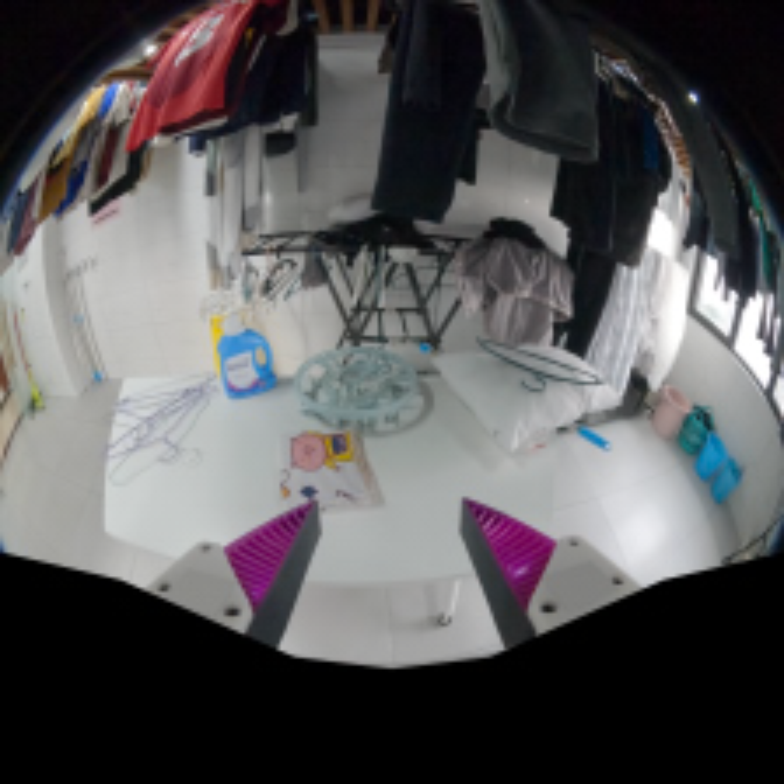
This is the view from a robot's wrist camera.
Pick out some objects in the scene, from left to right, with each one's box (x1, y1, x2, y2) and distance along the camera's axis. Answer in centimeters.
blue detergent bottle: [217, 312, 276, 399]; 71.5 cm
black folding drying rack: [242, 231, 469, 350]; 142.7 cm
gray shirt: [455, 238, 574, 346]; 118.2 cm

